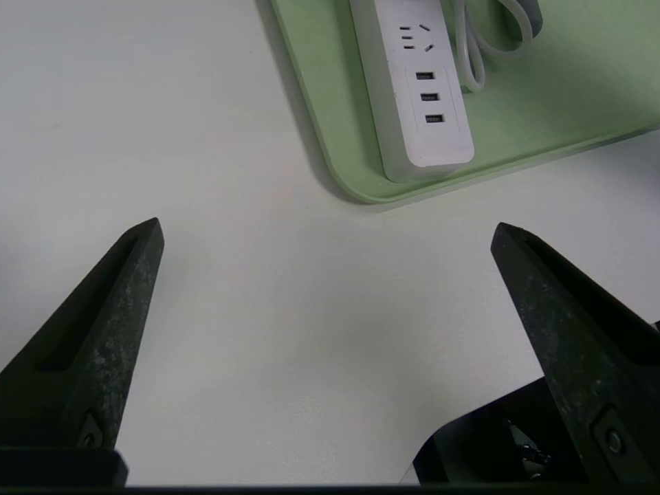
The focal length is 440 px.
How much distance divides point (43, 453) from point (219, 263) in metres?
0.194

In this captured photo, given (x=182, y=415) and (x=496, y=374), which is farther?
(x=496, y=374)

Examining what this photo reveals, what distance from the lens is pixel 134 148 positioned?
0.243m

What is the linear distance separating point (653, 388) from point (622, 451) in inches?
0.52

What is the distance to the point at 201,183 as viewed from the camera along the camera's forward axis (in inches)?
9.94

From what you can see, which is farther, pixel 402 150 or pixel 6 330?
pixel 402 150

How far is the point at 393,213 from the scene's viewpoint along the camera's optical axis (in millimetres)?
292

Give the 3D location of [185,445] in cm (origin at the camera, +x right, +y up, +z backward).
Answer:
(-7.7, -10.5, -22.7)

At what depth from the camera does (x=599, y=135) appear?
1.186 ft

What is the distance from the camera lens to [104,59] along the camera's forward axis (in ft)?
0.804

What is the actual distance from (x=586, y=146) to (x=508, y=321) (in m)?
0.157

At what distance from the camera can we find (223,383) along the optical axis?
239 millimetres

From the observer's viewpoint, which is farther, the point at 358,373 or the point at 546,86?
the point at 546,86

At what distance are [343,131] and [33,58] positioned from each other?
7.23 inches

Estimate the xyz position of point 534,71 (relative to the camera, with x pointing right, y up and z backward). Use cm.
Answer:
(15.5, 13.4, -35.0)

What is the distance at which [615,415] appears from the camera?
0.082 metres

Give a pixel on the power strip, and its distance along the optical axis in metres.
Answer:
(424,102), 0.274 metres

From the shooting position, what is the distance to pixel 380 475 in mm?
261
